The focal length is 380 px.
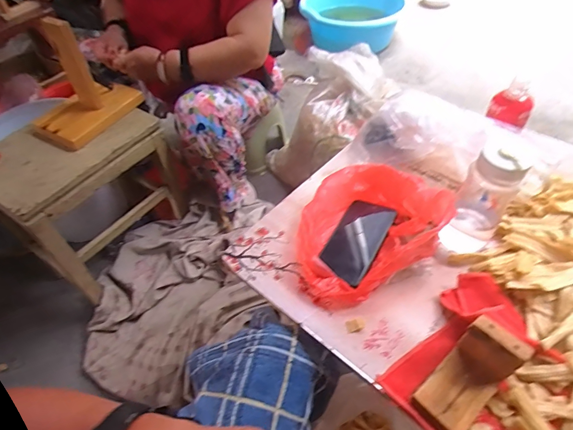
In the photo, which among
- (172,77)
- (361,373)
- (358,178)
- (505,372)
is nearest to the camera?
(505,372)

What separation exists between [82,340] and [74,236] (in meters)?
0.34

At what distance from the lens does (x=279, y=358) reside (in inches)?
19.99

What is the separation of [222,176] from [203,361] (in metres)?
0.55

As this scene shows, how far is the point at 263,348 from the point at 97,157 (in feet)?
1.88

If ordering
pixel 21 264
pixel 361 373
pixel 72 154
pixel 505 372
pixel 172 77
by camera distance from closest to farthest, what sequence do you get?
pixel 505 372, pixel 361 373, pixel 72 154, pixel 172 77, pixel 21 264

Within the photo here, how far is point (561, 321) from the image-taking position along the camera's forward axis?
488mm

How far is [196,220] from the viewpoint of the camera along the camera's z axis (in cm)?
113.0

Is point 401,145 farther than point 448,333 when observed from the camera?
Yes

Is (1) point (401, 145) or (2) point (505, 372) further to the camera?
(1) point (401, 145)

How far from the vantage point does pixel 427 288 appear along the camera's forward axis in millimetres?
559

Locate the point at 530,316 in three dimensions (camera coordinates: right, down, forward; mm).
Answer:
(320, 133, 503)

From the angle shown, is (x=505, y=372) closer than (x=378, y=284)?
Yes

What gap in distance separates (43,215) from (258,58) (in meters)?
0.62

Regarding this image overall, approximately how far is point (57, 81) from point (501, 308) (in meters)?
1.51

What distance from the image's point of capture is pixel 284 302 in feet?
1.83

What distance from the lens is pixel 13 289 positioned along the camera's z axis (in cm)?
117.6

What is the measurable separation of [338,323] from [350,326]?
17mm

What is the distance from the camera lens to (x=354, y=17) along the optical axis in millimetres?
2269

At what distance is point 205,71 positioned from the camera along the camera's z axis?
0.96 metres

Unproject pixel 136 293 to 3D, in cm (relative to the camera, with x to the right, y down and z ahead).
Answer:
(-40.6, 21.3, 103.4)

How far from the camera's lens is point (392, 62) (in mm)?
2210

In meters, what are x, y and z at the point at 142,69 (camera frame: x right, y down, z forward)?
(-0.346, -0.349, 0.922)
